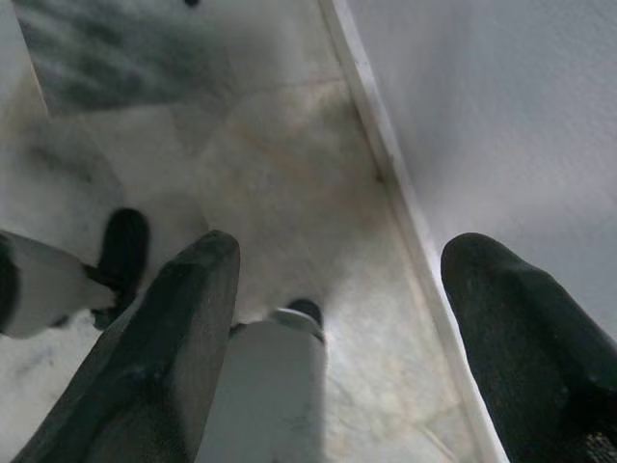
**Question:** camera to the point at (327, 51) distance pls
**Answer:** 0.608m

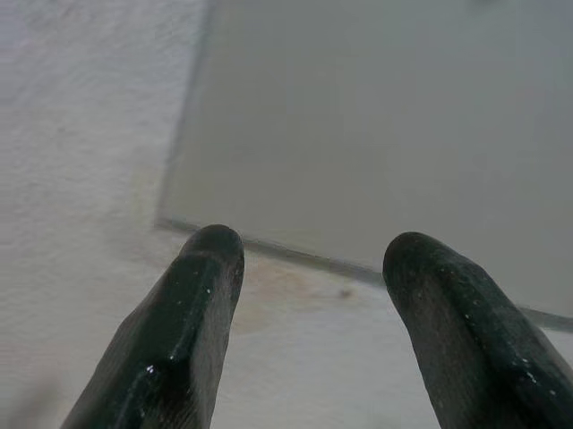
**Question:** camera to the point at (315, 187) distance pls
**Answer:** 0.156m

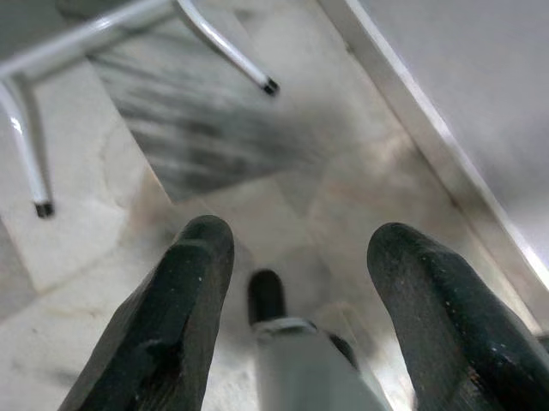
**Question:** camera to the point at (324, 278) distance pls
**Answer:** 0.653m

